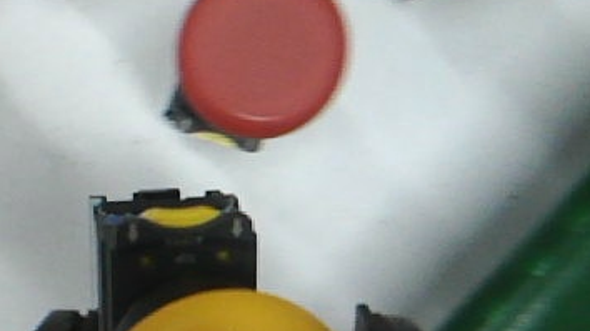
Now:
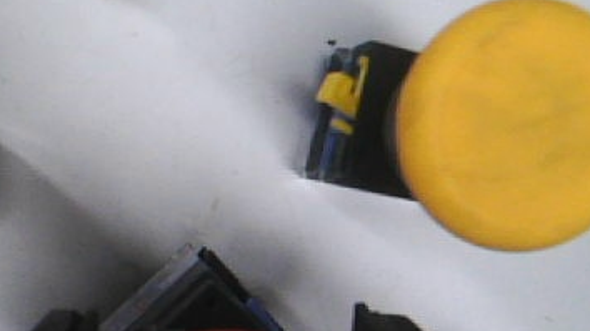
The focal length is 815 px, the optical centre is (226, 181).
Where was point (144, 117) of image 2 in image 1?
out of view
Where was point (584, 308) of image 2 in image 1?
out of view
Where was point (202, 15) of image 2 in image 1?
out of view
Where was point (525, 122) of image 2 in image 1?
out of view
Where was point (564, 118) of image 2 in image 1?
out of view
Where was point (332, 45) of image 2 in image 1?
out of view
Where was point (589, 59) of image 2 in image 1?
out of view
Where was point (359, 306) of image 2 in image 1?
on the gripper
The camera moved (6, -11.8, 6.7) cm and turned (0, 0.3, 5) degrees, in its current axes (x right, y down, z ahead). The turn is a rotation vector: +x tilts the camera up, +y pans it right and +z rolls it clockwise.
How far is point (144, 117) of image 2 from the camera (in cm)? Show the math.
Match in image 1: out of view, so can't triangulate
Estimated depth ≈ 18.7 cm
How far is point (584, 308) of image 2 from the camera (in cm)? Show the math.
Match in image 1: out of view, so can't triangulate
Estimated depth ≈ 20.4 cm
